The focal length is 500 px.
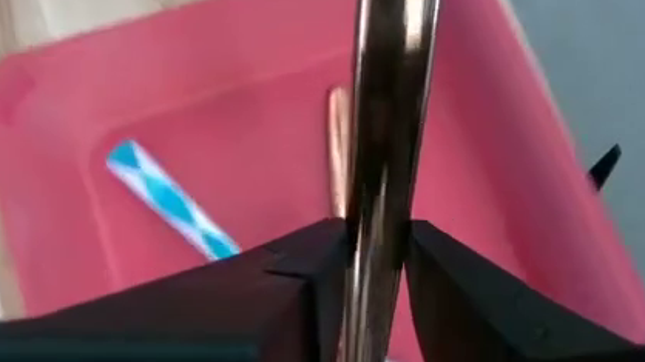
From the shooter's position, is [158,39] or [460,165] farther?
[460,165]

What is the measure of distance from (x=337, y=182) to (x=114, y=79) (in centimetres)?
10.2

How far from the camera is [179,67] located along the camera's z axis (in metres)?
0.21

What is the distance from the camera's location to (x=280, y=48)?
22.8 cm

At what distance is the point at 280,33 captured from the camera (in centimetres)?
21.9

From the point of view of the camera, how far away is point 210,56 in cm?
21.1

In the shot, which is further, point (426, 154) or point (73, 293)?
point (426, 154)

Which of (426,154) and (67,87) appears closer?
(67,87)

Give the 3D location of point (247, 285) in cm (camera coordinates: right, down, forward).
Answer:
(-0.9, 1.3, 6.4)

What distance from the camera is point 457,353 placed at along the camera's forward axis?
0.08 meters

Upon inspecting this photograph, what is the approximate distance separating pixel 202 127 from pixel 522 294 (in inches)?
7.21

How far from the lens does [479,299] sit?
7.0 centimetres

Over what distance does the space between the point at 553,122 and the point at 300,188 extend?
4.27 inches

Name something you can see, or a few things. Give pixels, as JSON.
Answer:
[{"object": "copper-coloured utensil handle", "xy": [384, 107]}]

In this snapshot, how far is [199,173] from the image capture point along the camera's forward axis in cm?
22.5

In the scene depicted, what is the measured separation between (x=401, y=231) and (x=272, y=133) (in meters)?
0.14

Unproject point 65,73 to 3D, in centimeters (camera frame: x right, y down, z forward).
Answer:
(-9.2, -3.9, 17.9)

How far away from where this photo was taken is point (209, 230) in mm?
213
